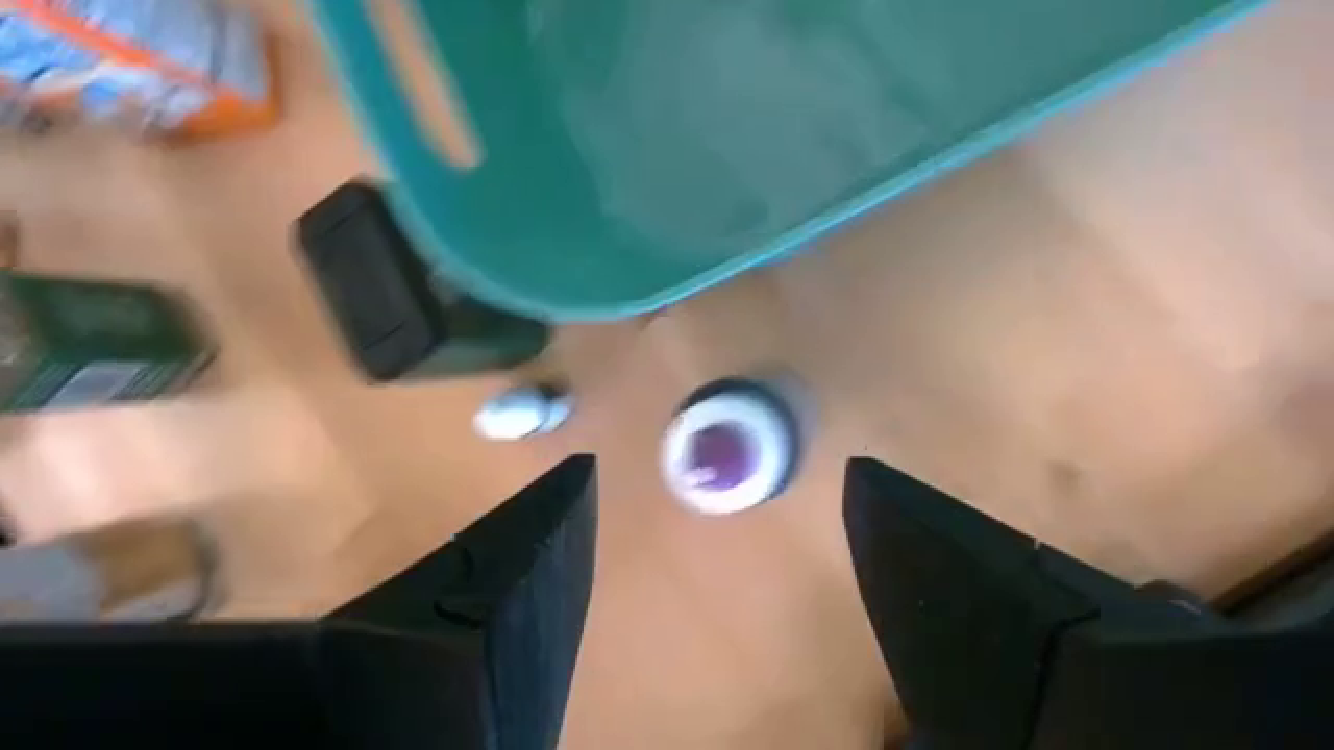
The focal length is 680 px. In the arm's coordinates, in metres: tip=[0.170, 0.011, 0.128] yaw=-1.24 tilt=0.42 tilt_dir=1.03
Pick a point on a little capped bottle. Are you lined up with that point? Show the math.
Little capped bottle: pixel (728, 446)
Going straight down, the gripper lands at: (766, 446)
Error right in the image: about -0.009 m
Error up in the image: about 0.000 m
Image right, in the arm's axes = (cos(yaw), sin(yaw)) = (cos(-1.24), sin(-1.24)) = (0.325, -0.946)
Image up, in the arm's axes = (-sin(yaw), cos(yaw)) = (0.946, 0.325)
Move = error right * image right + error up * image up = -0.009 * (0.325, -0.946) + 0.000 * (0.946, 0.325) = (-0.003, 0.009) m
Target = tip + move = (0.170, 0.011) + (-0.003, 0.009) = (0.167, 0.020) m
Length of the move = sqrt((-0.003)^2 + 0.009^2) = 0.009 m
Lined up (within 0.02 m)? 0.009 < 0.02, so yes
